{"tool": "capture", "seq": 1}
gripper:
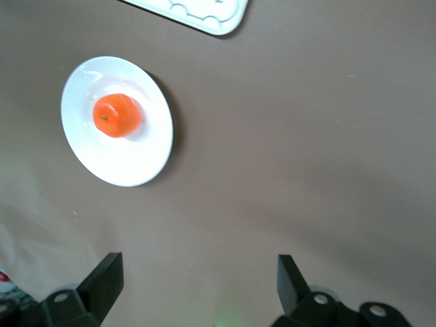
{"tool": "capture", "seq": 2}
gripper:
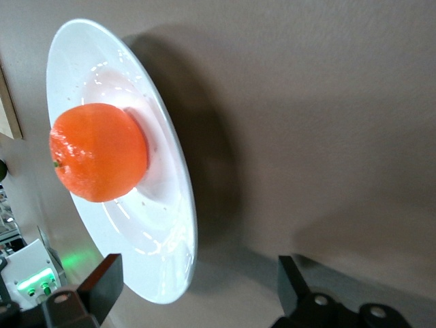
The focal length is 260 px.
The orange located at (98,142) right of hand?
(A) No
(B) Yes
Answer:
A
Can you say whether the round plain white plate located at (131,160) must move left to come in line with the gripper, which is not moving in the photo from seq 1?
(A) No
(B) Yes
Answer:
A
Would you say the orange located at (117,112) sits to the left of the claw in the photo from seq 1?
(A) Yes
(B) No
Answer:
A
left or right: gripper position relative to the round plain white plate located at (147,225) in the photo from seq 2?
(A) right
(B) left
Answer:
A
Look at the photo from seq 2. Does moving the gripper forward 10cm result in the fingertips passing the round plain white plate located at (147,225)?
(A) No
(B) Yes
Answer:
B
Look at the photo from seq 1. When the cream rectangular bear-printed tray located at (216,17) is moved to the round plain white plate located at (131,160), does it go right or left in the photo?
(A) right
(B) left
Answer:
B
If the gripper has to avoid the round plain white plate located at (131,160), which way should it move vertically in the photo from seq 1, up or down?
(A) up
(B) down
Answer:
B
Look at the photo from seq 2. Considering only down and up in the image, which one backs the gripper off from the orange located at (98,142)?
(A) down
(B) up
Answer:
A
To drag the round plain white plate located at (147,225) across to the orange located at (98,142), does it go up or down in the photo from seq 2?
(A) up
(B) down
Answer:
A
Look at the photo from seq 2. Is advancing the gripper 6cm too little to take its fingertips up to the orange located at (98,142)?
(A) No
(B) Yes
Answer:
A
